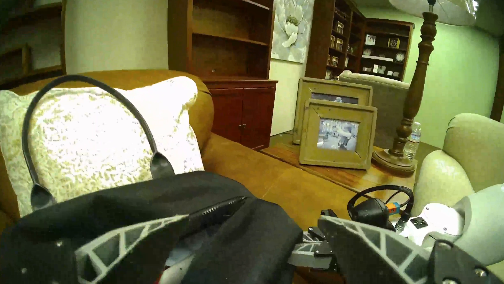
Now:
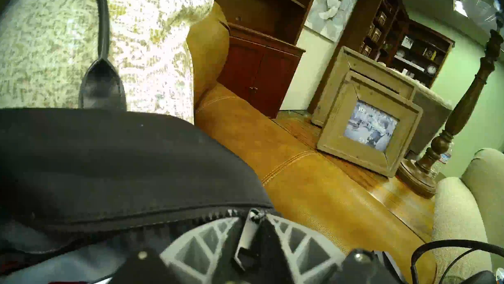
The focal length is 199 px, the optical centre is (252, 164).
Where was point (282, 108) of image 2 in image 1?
[272, 134]
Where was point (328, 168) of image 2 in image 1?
[305, 176]
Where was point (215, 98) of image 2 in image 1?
[213, 146]
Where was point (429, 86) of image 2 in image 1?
[401, 73]
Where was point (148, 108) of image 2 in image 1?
[181, 169]
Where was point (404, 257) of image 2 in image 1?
hidden
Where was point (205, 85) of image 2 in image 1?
[203, 138]
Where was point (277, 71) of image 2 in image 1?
[258, 105]
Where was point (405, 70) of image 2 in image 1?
[376, 66]
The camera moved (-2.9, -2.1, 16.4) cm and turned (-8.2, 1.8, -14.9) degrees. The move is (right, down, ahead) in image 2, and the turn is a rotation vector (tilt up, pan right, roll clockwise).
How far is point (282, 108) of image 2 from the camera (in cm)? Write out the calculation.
Match in image 1: (272, 134)
Lens distortion: small
With the camera's turn undone = (272, 134) rotated by (8.2, -1.8, 14.9) degrees = (277, 110)
Parallax in x = 277 - 282 = -5 px, too small to triangulate
Estimated depth ≈ 271.6 cm
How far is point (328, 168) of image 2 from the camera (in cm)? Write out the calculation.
Match in image 1: (305, 176)
Lens distortion: small
With the camera's turn undone = (305, 176) rotated by (8.2, -1.8, 14.9) degrees = (297, 160)
Parallax in x = 297 - 328 = -31 px
Pixels from centre = 297 - 252 = 45 px
Depth = (focal length * move right - pixels from centre * move ahead) / parallax = (199 * (-2.9) - 45 * 16.4) / (-31) = (-577.1 - 738) / (-31) = -1315.1 / (-31) = 42.4 cm
